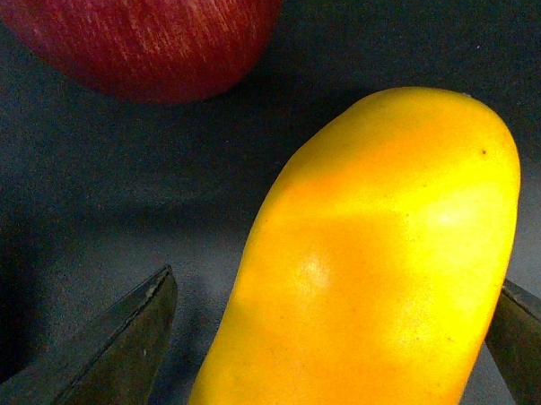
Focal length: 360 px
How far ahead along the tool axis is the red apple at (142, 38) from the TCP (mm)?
In the gripper's forward direction, the gap from the tips to the red apple at (142, 38) measures 7 millimetres.
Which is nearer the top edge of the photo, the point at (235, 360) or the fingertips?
The fingertips are closer to the top edge than the point at (235, 360).
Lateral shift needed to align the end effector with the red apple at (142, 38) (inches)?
The lateral shift required before the jaws line up with the red apple at (142, 38) is 1.5 inches to the left.
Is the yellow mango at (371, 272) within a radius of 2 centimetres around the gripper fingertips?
no
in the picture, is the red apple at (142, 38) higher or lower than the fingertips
The red apple at (142, 38) is higher in the picture.
